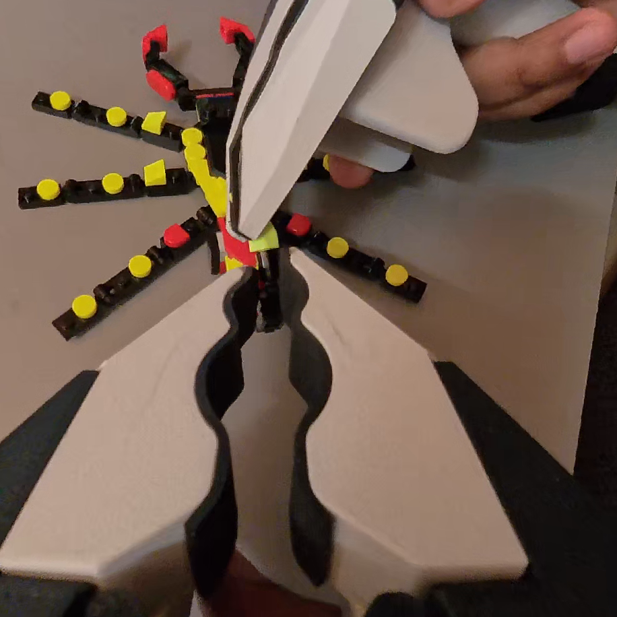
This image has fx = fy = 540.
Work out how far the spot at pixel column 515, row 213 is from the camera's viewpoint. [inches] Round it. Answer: 10
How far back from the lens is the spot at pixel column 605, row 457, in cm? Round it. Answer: 21
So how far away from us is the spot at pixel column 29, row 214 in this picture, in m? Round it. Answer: 0.20
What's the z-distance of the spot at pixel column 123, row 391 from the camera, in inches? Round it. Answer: 3
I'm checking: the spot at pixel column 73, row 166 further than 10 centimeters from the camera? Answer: yes
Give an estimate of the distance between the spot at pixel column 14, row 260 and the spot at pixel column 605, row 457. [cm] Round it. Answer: 23
